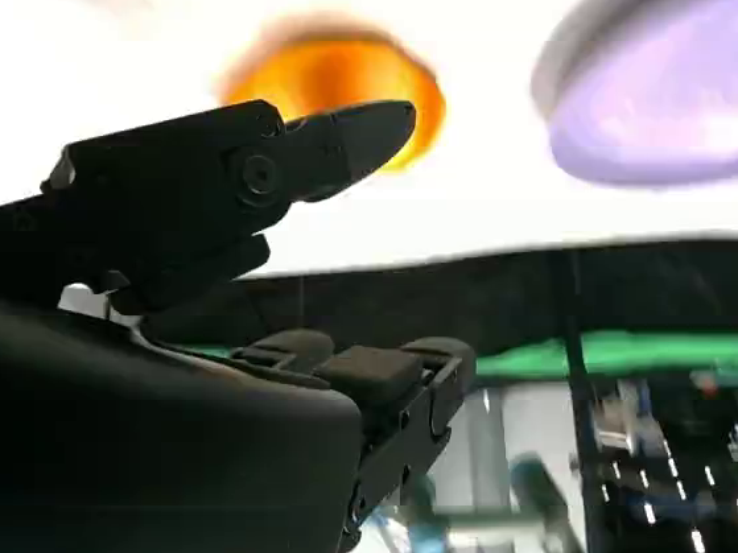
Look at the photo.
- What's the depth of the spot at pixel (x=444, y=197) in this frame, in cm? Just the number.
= 38.1
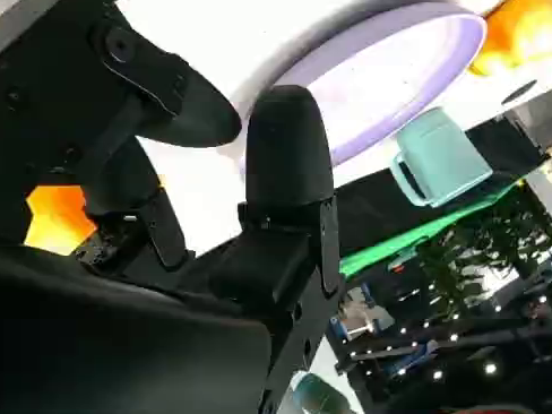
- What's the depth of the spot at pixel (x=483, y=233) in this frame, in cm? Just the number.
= 393.8
